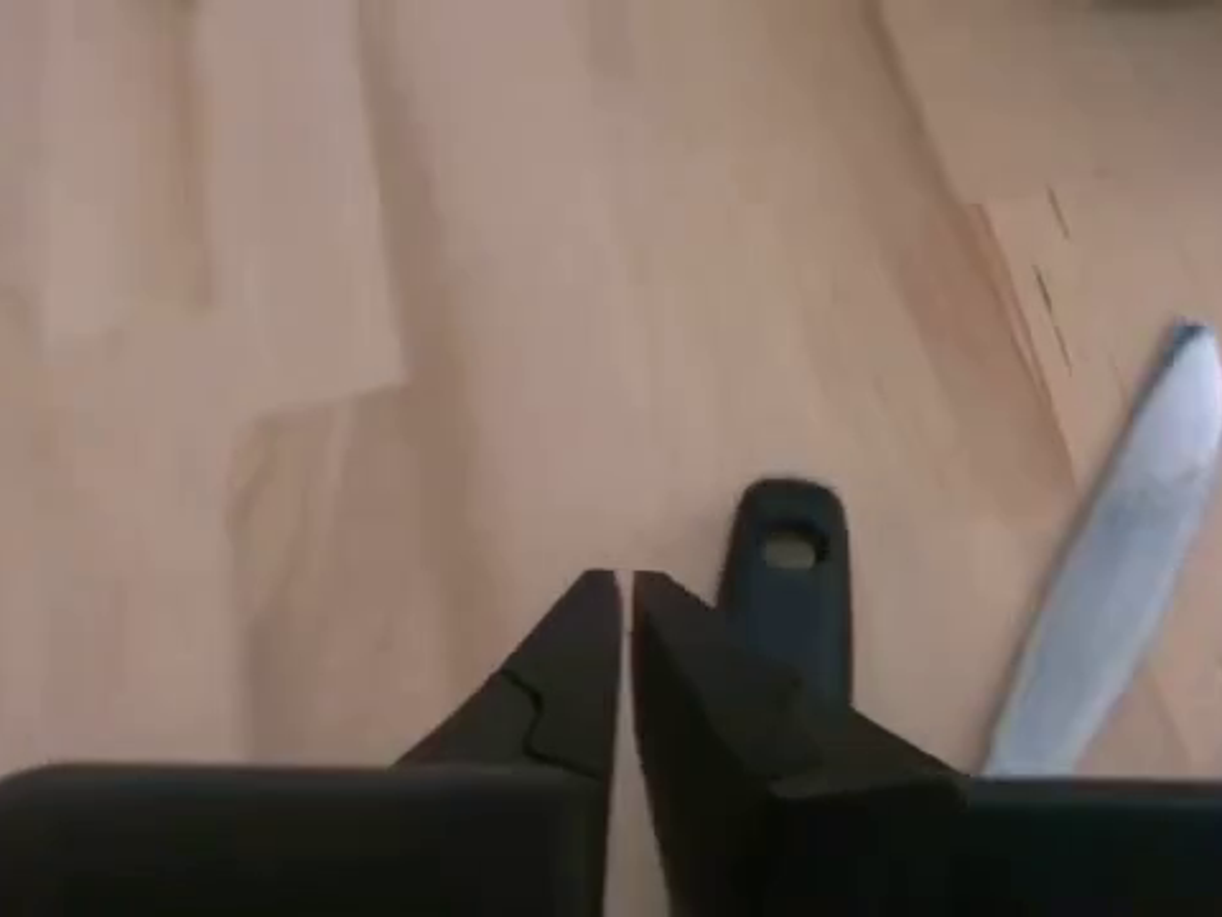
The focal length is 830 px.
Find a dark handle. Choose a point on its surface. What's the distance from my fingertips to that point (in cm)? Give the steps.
Where the fingertips would meet: at (635, 604), depth ≈ 10.9 cm
Dark handle: at (785, 574), depth ≈ 16.6 cm
Ahead = object depth − fingertip depth = 16.6 − 10.9 = 5.7 cm
Right of the fingertips ≈ 3.6 cm
Down from the fingertips ≈ 0.4 cm
Straight-line distance = √(ahead² + right² + down²) = √(5.7² + 3.6² + 0.4²) = 6.8 cm
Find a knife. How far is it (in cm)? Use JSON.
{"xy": [1118, 564], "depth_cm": 16.9}
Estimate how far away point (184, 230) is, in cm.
21.8
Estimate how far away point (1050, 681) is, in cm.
16.4
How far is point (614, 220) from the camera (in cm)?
20.5
